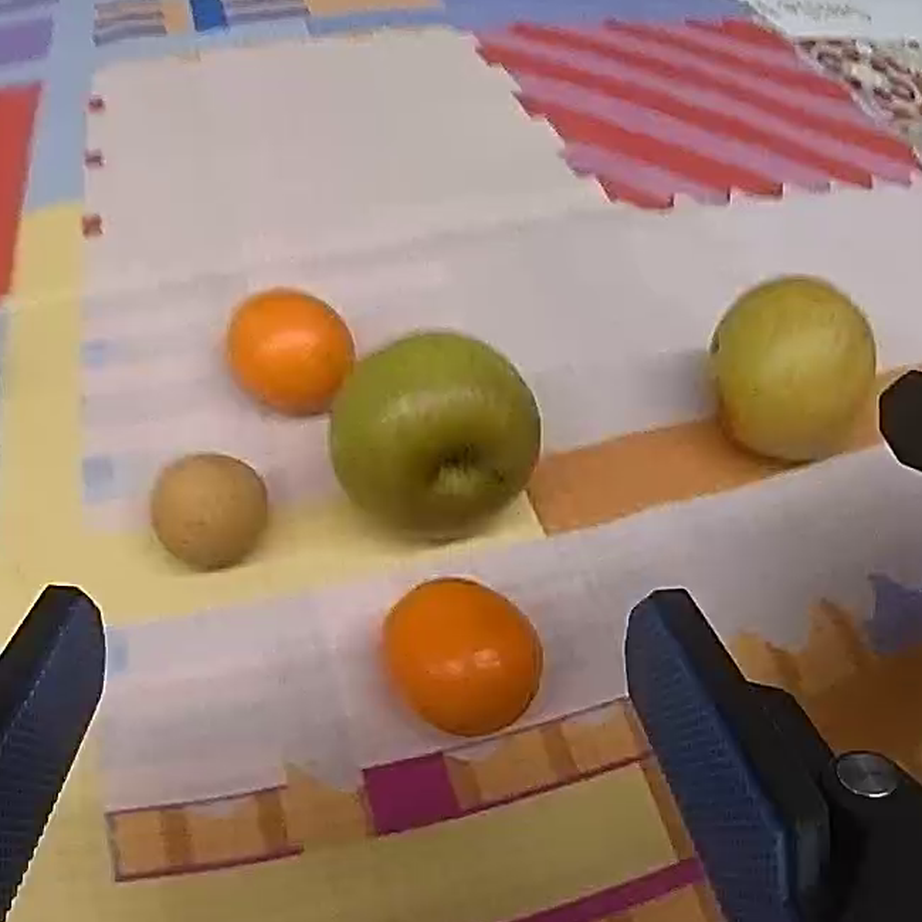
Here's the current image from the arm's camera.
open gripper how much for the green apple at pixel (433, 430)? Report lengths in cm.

roughly 4.7 cm

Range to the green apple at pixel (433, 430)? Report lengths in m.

roughly 0.188 m

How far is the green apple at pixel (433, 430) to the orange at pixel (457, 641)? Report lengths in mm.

roughly 46 mm

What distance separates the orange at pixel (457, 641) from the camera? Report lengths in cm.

roughly 16.7 cm

